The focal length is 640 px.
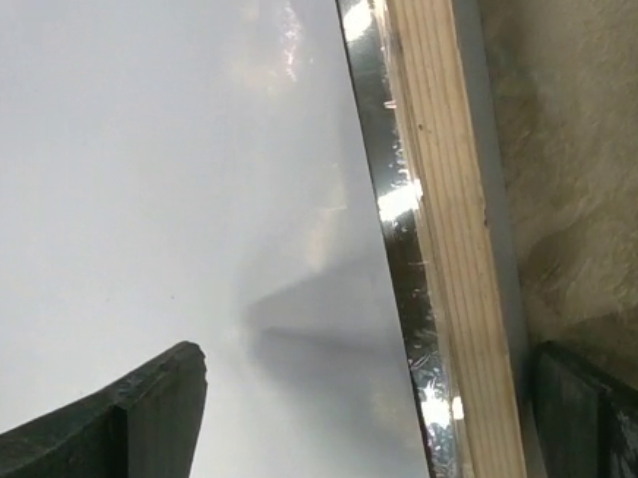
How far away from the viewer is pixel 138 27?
0.570 feet

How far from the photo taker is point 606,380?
0.359ft

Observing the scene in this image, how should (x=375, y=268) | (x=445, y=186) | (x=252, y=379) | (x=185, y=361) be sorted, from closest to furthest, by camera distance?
1. (x=445, y=186)
2. (x=185, y=361)
3. (x=375, y=268)
4. (x=252, y=379)

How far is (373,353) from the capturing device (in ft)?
0.55

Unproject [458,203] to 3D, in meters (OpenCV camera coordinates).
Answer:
(0.025, -0.006, 0.113)

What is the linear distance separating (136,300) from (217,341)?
0.03 m

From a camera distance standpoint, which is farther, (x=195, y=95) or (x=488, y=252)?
(x=195, y=95)

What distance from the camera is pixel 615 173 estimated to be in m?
0.13

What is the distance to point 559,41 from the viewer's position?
0.422ft

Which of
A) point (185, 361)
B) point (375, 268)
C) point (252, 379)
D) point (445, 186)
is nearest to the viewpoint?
point (445, 186)

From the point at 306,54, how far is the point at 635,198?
81 mm

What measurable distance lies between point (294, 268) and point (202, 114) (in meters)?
0.05

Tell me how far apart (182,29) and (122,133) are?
0.04m

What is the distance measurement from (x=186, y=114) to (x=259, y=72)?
2.5cm

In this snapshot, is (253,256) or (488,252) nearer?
(488,252)

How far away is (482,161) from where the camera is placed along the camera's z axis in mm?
116

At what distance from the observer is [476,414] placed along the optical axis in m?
0.12

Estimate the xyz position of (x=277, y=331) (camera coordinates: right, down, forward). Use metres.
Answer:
(-0.011, 0.026, 0.179)

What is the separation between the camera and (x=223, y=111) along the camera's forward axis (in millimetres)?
168

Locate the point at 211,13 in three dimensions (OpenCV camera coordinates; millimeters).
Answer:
(-26, -55, 163)

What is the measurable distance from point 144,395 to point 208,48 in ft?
0.30

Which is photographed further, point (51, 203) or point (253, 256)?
point (51, 203)

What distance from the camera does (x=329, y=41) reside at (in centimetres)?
15.1
